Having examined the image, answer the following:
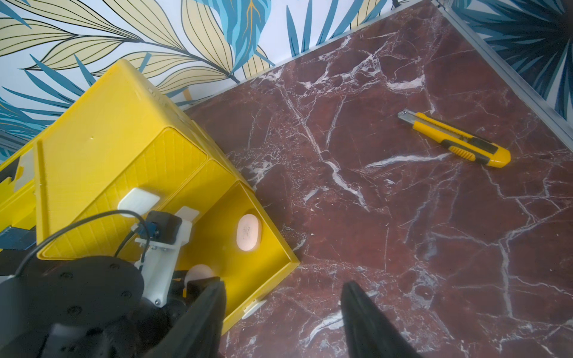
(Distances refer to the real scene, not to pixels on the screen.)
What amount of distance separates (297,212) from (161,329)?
0.787 feet

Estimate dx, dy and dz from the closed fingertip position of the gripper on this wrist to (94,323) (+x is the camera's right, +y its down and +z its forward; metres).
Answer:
(-0.114, 0.033, 0.027)

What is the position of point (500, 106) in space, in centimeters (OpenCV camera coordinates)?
(35.6, -10.5, 32.5)

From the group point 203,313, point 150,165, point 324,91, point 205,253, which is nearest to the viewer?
point 203,313

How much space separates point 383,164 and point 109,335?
38.3 cm

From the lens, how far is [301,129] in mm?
434

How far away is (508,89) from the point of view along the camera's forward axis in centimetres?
33.0

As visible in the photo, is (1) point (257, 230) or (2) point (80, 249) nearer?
(2) point (80, 249)

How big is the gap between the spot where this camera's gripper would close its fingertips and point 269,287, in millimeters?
239

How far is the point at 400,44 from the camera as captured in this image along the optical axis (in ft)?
1.413

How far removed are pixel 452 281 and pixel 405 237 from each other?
0.235 feet

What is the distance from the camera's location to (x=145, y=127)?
0.751ft

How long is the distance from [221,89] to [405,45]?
1.538ft

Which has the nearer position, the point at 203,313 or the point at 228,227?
the point at 203,313

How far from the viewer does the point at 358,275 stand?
1.002ft

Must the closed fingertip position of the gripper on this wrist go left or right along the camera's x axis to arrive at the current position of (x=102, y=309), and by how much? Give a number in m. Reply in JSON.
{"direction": "left", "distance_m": 0.116}

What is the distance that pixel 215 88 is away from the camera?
586 mm

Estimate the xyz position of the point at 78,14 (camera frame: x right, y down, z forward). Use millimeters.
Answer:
(-403, -300, 399)

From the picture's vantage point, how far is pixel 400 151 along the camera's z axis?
0.351 metres

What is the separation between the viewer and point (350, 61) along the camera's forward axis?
1.498 ft

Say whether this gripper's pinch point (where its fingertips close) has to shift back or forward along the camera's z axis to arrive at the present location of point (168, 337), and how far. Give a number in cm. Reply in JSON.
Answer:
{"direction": "back", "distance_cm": 3.2}

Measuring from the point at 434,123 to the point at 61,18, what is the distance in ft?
2.384

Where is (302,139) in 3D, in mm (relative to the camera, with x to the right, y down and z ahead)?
(44, -71, 424)

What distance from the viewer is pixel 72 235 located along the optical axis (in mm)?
219

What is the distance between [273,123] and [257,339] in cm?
38.3

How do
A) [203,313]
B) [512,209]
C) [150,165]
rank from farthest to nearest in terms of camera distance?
1. [512,209]
2. [150,165]
3. [203,313]
